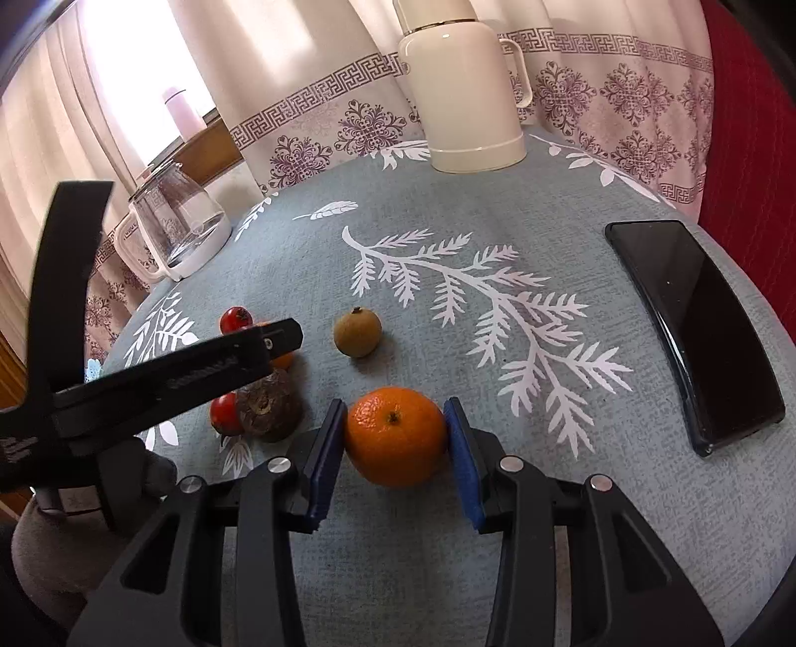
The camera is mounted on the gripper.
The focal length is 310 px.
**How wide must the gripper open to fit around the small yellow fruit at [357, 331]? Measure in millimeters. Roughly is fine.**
29 mm.

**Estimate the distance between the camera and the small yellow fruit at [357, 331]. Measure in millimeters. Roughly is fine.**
169 mm.

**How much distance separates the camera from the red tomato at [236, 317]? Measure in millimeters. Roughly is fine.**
229 mm.

